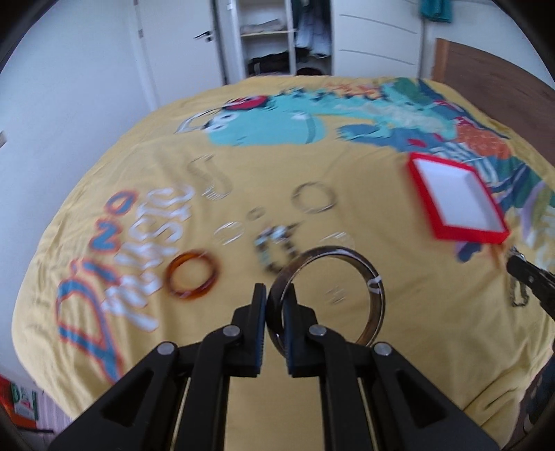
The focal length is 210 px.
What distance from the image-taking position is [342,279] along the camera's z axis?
0.829ft

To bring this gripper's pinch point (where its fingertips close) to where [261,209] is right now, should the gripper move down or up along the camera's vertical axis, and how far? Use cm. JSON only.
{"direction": "up", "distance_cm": 7.4}

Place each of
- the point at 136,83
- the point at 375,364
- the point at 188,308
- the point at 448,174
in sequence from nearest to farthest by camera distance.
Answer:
the point at 375,364
the point at 188,308
the point at 448,174
the point at 136,83

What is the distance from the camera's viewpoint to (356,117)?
21.63 inches

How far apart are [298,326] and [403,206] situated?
1.089ft

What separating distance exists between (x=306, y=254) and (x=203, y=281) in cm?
18.5

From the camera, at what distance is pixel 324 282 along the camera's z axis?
25.2cm

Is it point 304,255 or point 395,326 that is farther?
point 395,326

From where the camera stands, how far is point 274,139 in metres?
0.48

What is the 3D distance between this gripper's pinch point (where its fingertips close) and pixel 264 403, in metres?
0.14

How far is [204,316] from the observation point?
0.759ft

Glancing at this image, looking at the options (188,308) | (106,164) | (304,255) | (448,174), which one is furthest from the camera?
(106,164)

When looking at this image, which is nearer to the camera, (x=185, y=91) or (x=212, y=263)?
(x=212, y=263)

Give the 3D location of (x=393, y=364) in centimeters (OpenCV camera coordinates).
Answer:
(3.9, 4.3, 5.2)

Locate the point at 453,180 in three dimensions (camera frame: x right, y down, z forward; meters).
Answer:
(0.415, -0.124, 0.354)

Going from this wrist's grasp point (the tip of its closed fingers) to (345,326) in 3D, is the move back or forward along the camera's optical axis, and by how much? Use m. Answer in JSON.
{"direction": "forward", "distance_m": 0.083}

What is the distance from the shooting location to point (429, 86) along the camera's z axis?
2.185ft

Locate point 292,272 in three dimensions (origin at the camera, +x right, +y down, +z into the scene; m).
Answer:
(0.010, 0.021, 0.117)

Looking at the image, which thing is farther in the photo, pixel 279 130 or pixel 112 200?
pixel 279 130

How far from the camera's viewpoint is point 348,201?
0.34 metres

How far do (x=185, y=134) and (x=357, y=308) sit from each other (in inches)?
25.13

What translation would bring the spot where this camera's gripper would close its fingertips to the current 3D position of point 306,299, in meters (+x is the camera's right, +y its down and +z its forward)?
(0.037, 0.043, 0.109)

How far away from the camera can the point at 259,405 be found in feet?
0.54

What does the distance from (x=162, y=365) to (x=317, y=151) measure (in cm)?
46.0

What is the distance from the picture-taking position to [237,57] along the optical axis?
3.542ft

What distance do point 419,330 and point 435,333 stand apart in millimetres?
26

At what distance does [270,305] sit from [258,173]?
0.33 m
